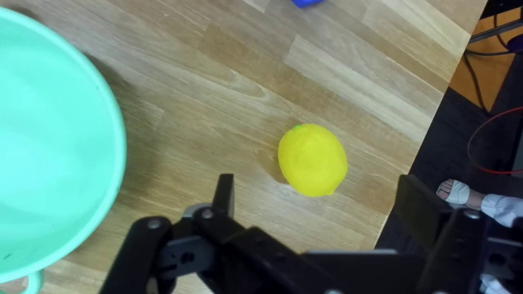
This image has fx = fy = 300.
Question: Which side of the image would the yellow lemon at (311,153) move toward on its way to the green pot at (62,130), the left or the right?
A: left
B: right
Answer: A

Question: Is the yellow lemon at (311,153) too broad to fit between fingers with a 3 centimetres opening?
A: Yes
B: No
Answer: A

